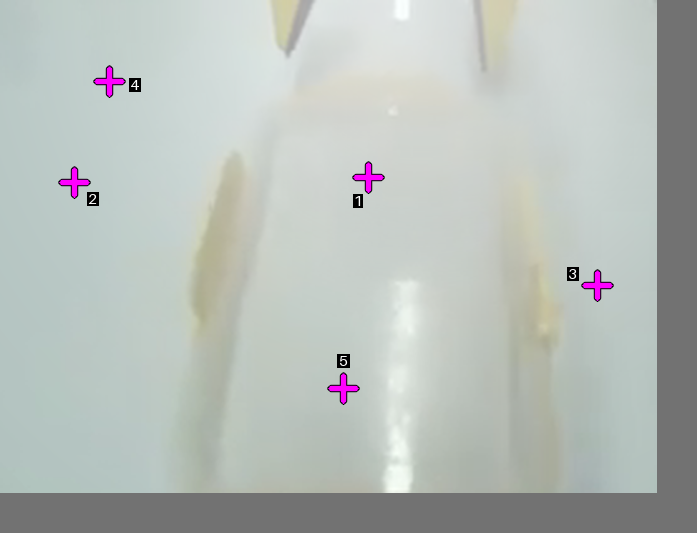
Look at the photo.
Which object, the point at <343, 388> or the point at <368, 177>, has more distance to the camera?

The point at <368, 177> is the farther one.

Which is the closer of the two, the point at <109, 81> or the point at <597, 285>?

the point at <597, 285>

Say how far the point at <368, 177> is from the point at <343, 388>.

That's roughly 3.5 inches.

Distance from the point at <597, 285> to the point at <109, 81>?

11.0 inches or so.

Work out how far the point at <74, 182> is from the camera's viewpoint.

The camera is 9.4 inches from the point at <74, 182>.

